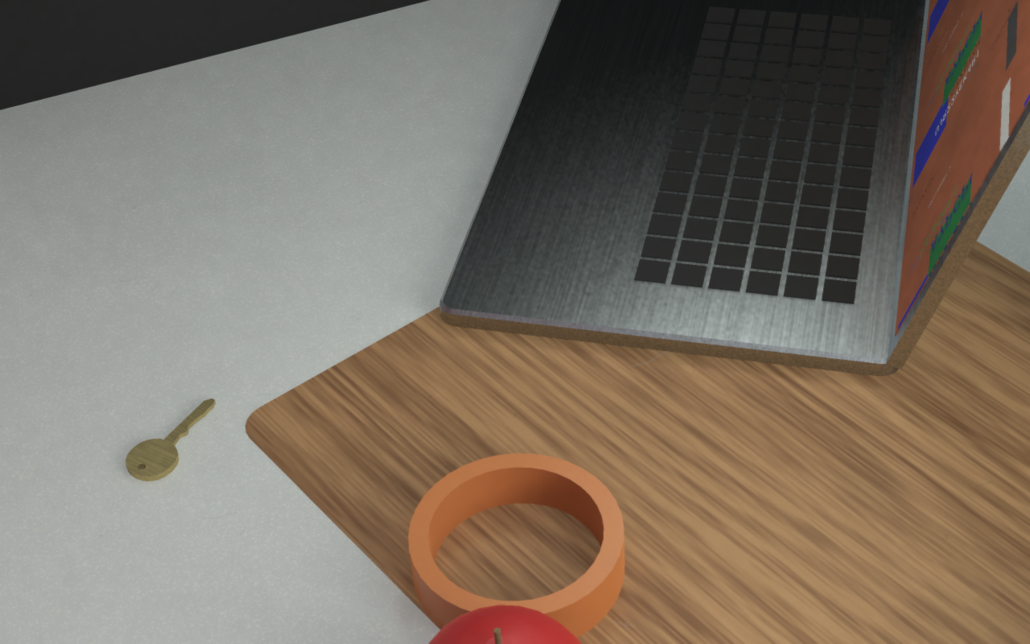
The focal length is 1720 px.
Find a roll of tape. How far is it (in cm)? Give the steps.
Position in the image: (515, 488)
Edges: (408, 536), (624, 549)
Size in pixels = sqrt((624 - 408)**2 + (549 - 536)**2) = 216 px
True size ~ 9.3 cm
Distance = focal length * true size / size in pixels = 1720 * 9.3 / 216 = 74.1 cm
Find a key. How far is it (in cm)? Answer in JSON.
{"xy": [164, 451], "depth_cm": 82.1}
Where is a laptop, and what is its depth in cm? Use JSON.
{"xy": [748, 176], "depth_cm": 94.0}
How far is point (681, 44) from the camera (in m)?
1.04
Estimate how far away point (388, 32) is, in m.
1.09
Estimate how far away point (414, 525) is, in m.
0.75
